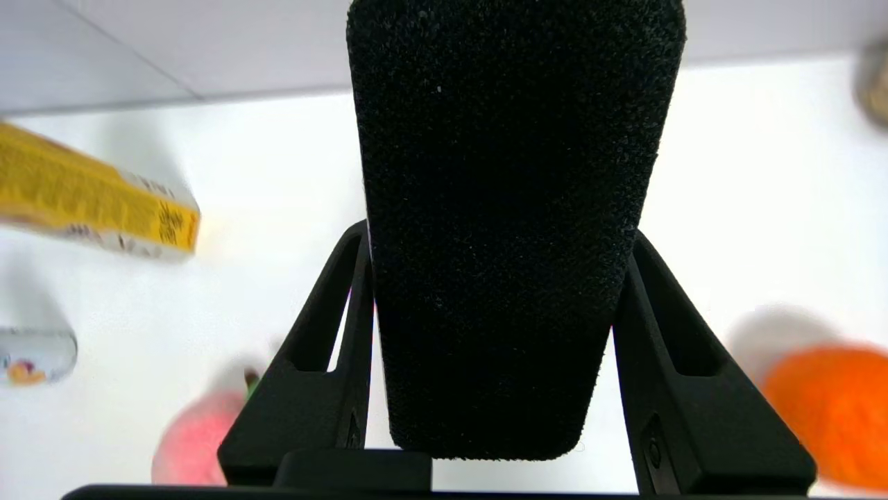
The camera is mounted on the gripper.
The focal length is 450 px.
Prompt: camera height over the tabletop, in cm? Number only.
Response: 34.0

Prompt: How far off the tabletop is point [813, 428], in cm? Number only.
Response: 6.9

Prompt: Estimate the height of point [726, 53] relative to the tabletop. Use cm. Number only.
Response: 1.9

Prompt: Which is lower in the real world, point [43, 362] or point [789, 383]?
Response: point [43, 362]

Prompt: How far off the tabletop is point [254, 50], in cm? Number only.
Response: 6.8

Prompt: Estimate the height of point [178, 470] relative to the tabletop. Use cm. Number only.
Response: 7.5

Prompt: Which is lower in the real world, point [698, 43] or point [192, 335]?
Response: point [192, 335]

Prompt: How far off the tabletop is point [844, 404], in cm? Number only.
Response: 7.4

